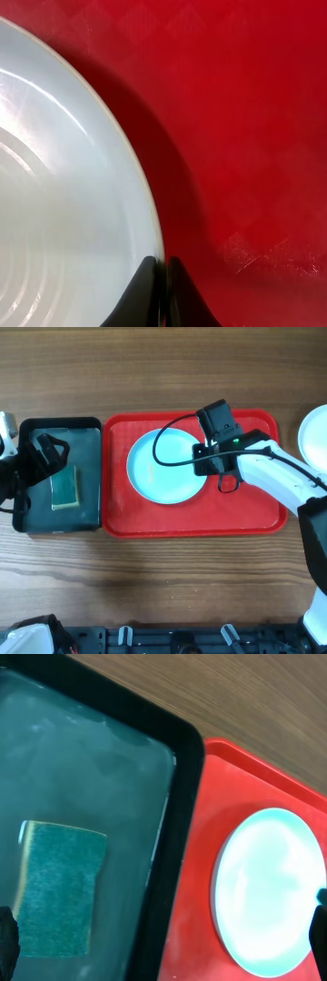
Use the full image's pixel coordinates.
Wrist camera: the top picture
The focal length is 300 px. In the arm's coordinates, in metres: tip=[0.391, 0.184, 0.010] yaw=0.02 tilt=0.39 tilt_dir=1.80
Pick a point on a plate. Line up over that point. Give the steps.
Plate: pixel (1, 182)
Going straight down, the gripper lands at: (165, 250)
Offset right in the picture ~ -0.062 m
Offset up in the picture ~ 0.026 m
Picture right, in the arm's axes = (cos(yaw), sin(yaw)) = (cos(0.02), sin(0.02)) = (1.000, 0.020)
Picture up, in the arm's axes = (-sin(yaw), cos(yaw)) = (-0.020, 1.000)
Move = offset right * picture right + offset up * picture up = -0.062 * (1.000, 0.020) + 0.026 * (-0.020, 1.000) = (-0.063, 0.025) m
New position = tip + move = (0.391, 0.184) + (-0.063, 0.025) = (0.328, 0.209) m
Length of the move = sqrt((-0.063)**2 + 0.025**2) = 0.068 m
Lined up before the move (within 0.02 m)? 0.068 >= 0.02, so no
